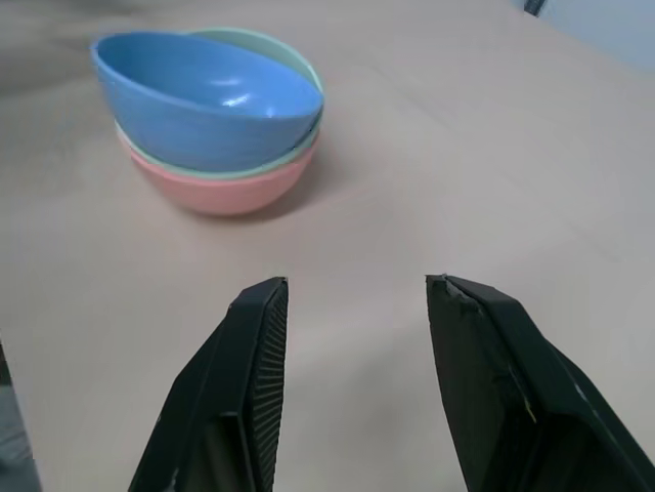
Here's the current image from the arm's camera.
1. Estimate how far pixel [282, 49] lies from pixel [173, 228] in the physical scene. (in m)
About 0.157 m.
2. Estimate depth: pixel [509, 318]. (in m)
About 0.069 m.
3. Under 0.6 m from the camera, pixel [257, 68]?
Yes.
4. How far does pixel [319, 100] lie from the point of view of this shot (m)?
About 0.258 m.
5. Tell me the distance between the camera and pixel [167, 204]. (in m)
About 0.279 m.
